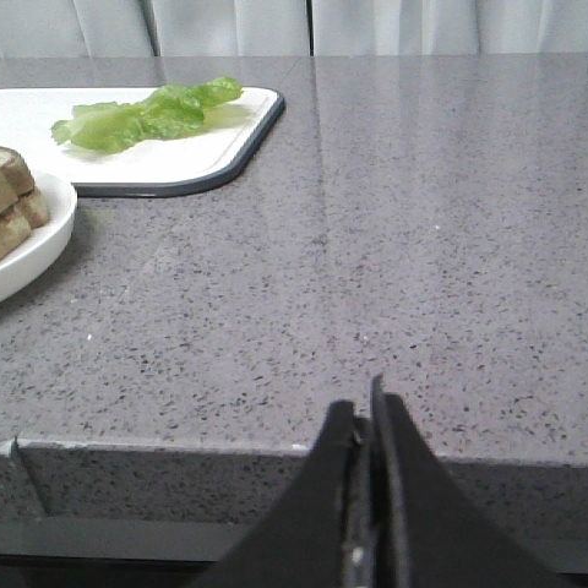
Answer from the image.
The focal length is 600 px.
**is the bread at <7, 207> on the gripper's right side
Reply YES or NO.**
NO.

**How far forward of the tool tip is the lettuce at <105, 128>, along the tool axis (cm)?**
33.9

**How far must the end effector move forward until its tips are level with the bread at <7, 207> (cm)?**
19.8

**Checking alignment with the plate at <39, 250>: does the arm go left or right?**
left

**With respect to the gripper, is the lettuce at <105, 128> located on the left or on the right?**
left

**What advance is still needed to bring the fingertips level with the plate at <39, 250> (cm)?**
16.4

